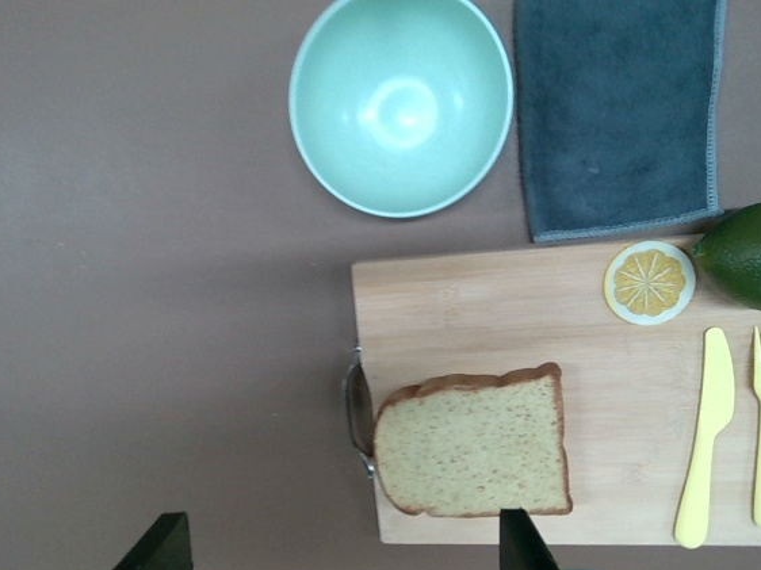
Q1. Would a person facing the camera see the lemon slice near <650, 280> to the right of the plain brown-crusted slice near <469, 446>?
A1. No

Q2. To guard the lemon slice near <650, 280> against a sideways collision with the plain brown-crusted slice near <469, 446>, on which side of the lemon slice near <650, 280> should a bumper go, left or right?
A2. Left

